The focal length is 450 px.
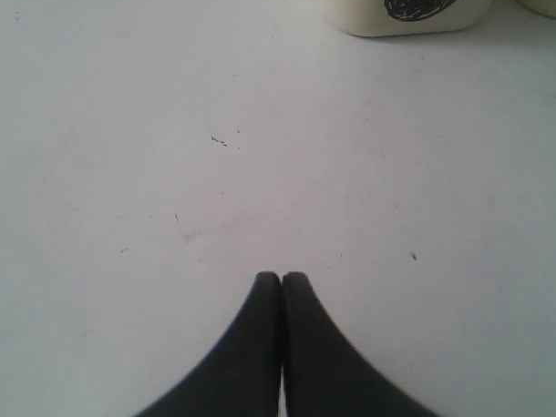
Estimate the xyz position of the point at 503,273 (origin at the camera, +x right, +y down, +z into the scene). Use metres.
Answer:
(0.121, 0.035, 0.247)

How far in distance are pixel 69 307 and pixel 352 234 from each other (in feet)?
0.51

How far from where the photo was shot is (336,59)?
1.231ft

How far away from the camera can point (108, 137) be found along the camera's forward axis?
31.2 cm

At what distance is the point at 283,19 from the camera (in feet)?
1.36

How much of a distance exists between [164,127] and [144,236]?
0.312 ft

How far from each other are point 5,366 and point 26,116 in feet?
0.62

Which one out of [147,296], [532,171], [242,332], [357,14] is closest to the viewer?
[242,332]

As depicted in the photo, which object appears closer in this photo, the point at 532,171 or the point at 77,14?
the point at 532,171

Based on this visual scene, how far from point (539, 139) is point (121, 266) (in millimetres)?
287

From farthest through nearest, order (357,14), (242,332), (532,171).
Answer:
(357,14) → (532,171) → (242,332)

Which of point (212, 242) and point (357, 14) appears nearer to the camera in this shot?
point (212, 242)

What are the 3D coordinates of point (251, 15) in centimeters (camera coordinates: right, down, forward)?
(-2.6, -18.3, 42.0)

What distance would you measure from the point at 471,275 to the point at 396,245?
0.136ft

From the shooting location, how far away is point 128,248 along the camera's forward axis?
0.26m

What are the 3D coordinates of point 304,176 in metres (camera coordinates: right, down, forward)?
(0.018, -0.021, 0.291)

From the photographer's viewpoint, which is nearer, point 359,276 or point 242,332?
point 242,332

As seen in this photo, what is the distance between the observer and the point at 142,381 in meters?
0.21

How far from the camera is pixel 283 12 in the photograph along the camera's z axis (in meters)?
0.42

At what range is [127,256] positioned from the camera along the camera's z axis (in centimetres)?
25.1

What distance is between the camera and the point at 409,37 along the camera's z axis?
396 mm

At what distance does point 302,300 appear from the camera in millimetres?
100
